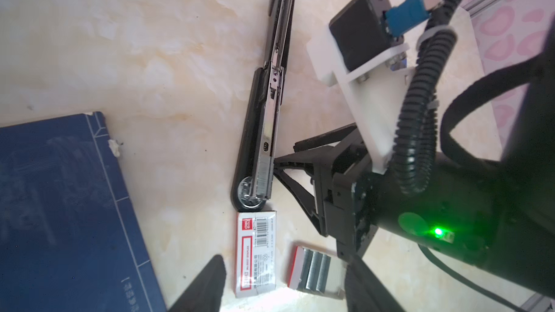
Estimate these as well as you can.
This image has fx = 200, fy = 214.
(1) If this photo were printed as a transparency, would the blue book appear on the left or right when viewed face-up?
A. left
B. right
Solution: A
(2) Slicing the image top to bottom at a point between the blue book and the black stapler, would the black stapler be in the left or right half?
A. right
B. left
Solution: A
